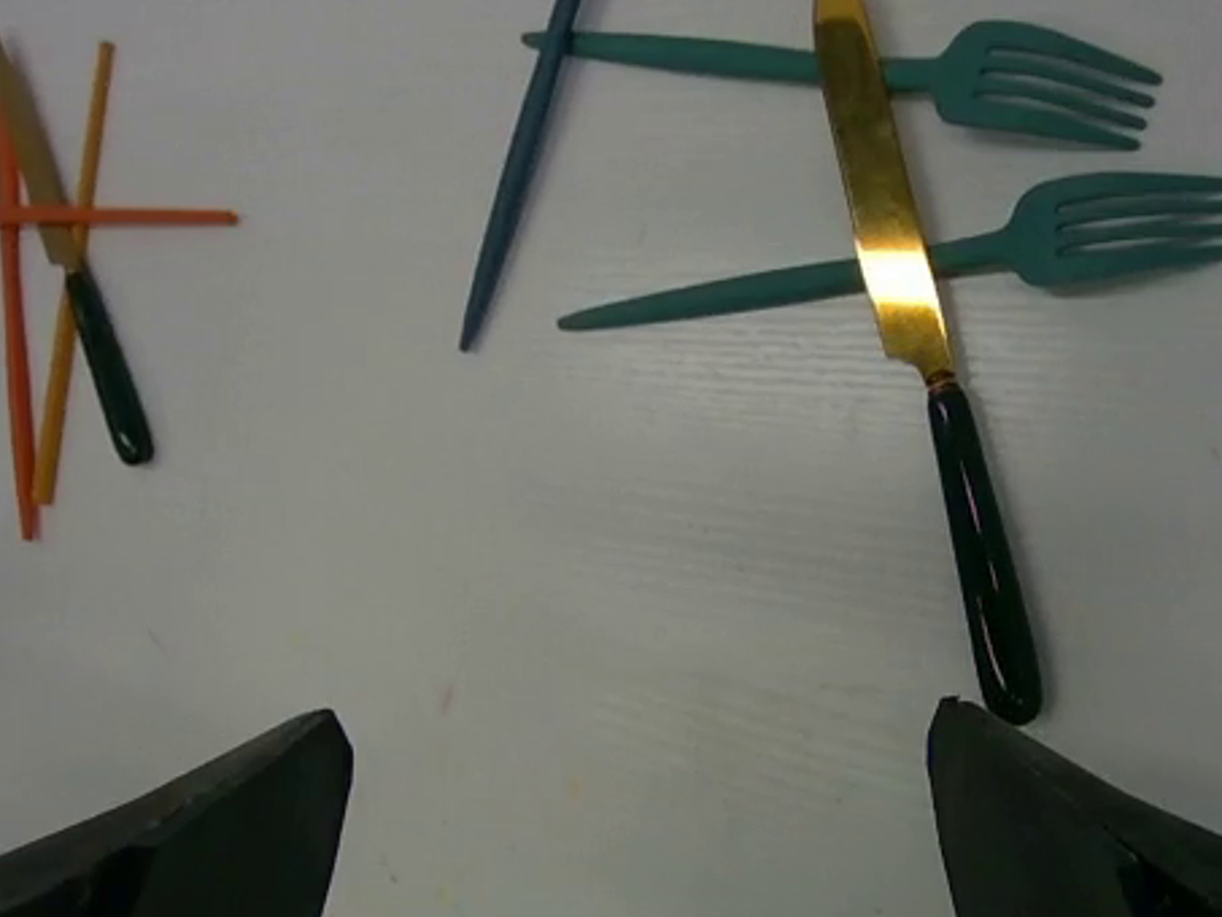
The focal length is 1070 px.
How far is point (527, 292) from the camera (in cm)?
32.1
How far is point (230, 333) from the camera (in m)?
0.39
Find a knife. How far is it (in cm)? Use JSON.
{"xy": [859, 103], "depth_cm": 25.6}
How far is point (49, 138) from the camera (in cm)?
43.4
